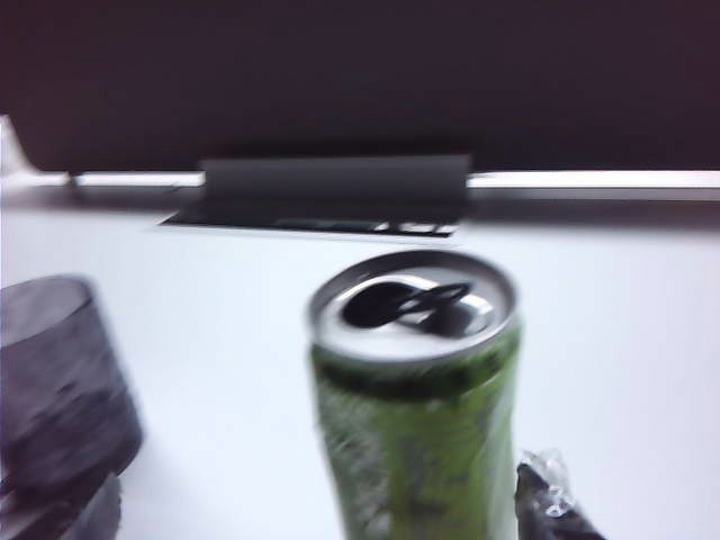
more distant of point (642, 252) / point (348, 72): Point (348, 72)
point (639, 349) camera depth: 31.9 cm
point (189, 339) camera depth: 39.9 cm
estimated depth of point (61, 449): 26.0 cm
